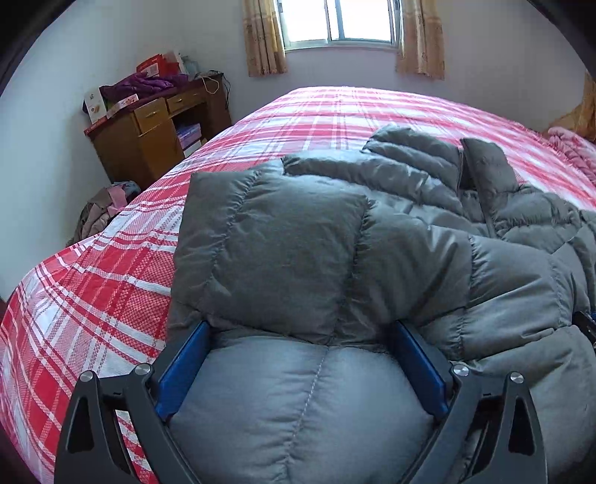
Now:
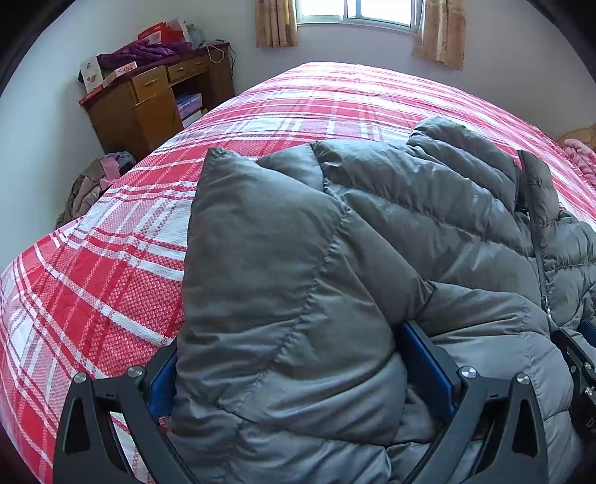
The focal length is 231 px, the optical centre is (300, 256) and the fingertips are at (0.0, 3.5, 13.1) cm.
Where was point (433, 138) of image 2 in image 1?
[381, 141]
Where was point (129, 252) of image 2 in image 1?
[151, 241]
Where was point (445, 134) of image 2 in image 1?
[392, 137]
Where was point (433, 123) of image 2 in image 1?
[383, 131]
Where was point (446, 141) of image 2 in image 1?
[392, 142]
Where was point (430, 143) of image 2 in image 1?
[377, 146]
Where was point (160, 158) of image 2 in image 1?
[171, 180]
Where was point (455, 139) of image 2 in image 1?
[400, 139]
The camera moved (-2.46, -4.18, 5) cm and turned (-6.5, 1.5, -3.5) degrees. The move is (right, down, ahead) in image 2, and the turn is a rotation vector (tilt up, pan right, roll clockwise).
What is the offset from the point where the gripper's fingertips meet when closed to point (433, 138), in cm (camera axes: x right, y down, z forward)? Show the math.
Match in image 1: (381, 141)
Lens distortion: too large to triangulate
Depth by eye: about 16.0 cm
Right of the camera: about 11.9 cm
Down from the camera: about -10.6 cm
Offset = (right, down, depth) - fingertips = (11.9, -10.6, 16.0) - (0.0, 3.5, 13.1) = (11.9, -14.1, 2.9) cm
Between the fingers? no
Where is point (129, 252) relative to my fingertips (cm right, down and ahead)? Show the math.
Match in image 1: (151, 241)
Lens distortion: too large to triangulate
Depth by eye: about 13.7 cm
Right of the camera: about -12.8 cm
Down from the camera: about -0.3 cm
Offset = (right, down, depth) - fingertips = (-12.8, -0.3, 13.7) - (0.0, 3.5, 13.1) = (-12.8, -3.8, 0.6) cm
Between the fingers? no
